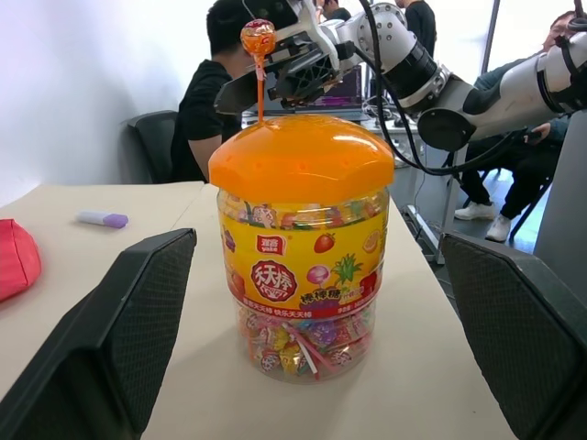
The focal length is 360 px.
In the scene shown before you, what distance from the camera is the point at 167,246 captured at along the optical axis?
8.2 centimetres

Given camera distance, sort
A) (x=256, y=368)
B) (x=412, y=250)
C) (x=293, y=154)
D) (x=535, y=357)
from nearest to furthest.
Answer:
(x=535, y=357) → (x=293, y=154) → (x=256, y=368) → (x=412, y=250)

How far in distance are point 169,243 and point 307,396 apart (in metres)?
0.23

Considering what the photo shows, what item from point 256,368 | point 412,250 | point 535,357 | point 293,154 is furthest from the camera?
point 412,250

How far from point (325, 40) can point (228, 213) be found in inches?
6.73

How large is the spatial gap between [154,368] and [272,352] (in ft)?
0.70

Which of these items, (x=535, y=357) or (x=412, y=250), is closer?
(x=535, y=357)

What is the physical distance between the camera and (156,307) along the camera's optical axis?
7.3 centimetres

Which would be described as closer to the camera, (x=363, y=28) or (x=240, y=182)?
(x=240, y=182)

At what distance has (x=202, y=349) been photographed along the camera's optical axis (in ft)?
1.04

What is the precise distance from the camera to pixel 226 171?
0.723ft

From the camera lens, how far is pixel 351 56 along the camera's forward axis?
0.35 meters

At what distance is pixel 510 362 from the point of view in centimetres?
7.1

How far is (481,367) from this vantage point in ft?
0.27

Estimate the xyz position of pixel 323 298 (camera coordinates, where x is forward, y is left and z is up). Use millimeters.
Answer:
(234, -18, -51)

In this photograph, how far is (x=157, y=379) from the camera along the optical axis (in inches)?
2.89

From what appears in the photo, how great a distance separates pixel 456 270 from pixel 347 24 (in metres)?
0.34

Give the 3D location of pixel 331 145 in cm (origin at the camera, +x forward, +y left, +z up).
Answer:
(21.3, -2.2, 4.4)

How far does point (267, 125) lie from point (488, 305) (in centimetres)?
19.3

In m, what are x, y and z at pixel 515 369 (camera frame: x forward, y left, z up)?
(0.069, -0.043, -0.029)

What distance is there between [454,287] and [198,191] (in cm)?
65.2

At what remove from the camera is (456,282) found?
0.311 feet

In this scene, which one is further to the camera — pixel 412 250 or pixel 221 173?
pixel 412 250
